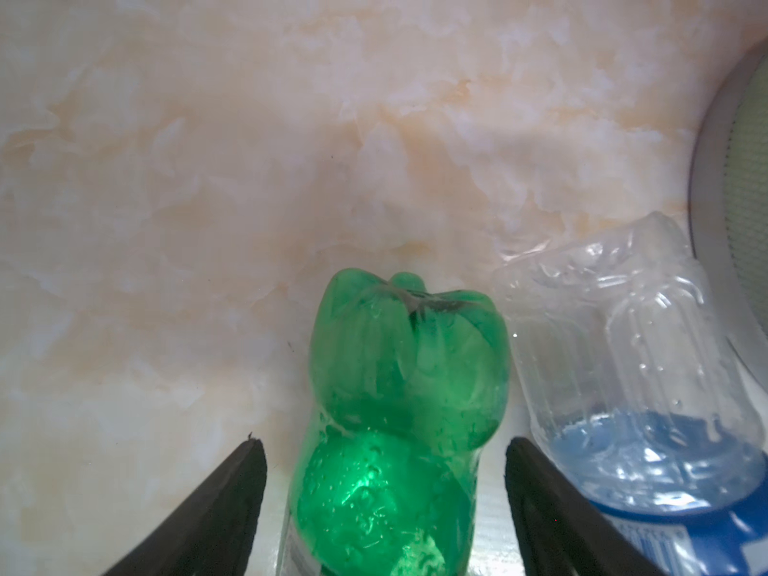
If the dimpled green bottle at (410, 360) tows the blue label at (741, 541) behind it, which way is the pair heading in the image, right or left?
Left

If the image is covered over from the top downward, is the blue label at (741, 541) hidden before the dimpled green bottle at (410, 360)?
No

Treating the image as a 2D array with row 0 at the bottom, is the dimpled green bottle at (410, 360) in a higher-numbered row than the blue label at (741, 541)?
Yes

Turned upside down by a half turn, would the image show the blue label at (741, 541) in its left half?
Yes

